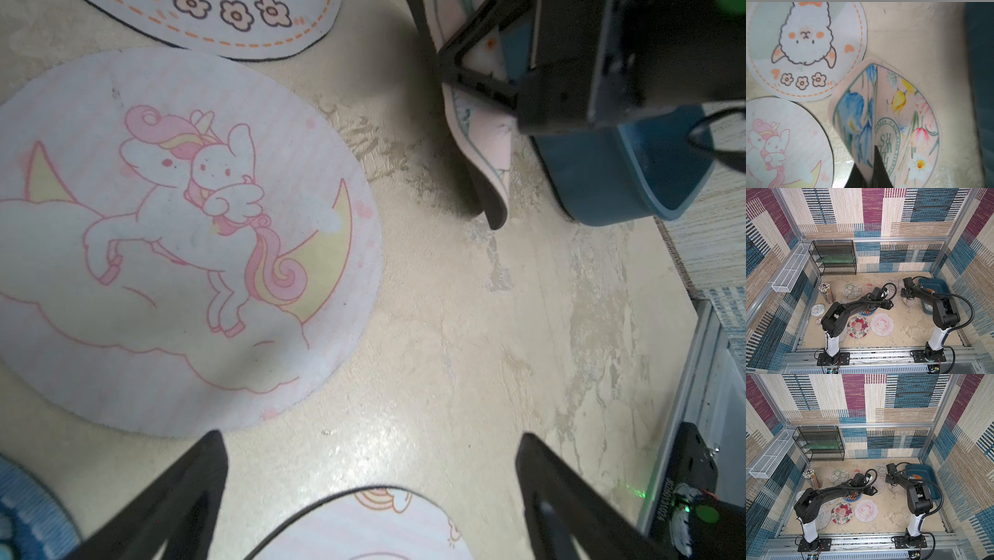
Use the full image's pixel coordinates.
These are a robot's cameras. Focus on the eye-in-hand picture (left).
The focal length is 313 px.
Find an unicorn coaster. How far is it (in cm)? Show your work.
Position in the image: (165, 241)
Edge pixels: (100, 425), (230, 61)
Size in pixels = √((230 - 100)² + (425 - 61)²) = 387 px
True size ≈ 17.0 cm
Depth = focal length × true size / size in pixels = 313 × 17.0 / 387 = 13.7 cm
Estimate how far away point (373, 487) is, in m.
0.169
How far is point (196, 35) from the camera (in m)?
0.162
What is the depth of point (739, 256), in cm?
40.3
